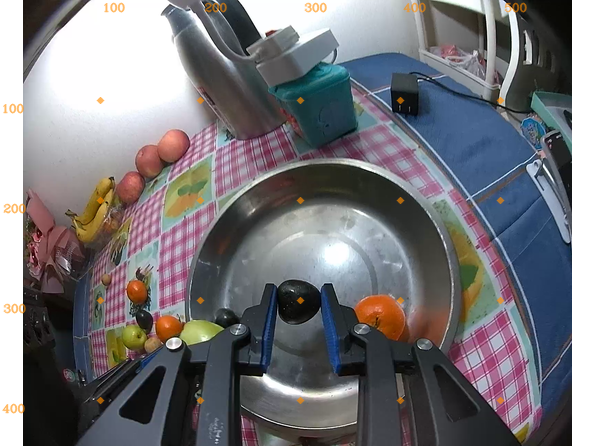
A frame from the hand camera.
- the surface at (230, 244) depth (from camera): 21.5 centimeters
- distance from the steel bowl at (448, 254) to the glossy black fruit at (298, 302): 10.7 centimeters
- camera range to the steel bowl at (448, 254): 11.7 centimeters
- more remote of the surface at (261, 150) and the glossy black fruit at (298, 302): The surface at (261, 150)
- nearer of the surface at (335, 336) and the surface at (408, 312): The surface at (335, 336)
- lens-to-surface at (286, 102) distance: 18.6 centimeters
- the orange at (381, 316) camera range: 12.0 centimeters
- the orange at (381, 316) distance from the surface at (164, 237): 31.8 centimeters
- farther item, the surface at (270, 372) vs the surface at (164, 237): The surface at (164, 237)
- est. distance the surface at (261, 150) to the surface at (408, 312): 26.7 centimeters
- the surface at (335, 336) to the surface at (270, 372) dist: 12.4 centimeters
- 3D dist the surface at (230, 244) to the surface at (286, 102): 16.2 centimeters
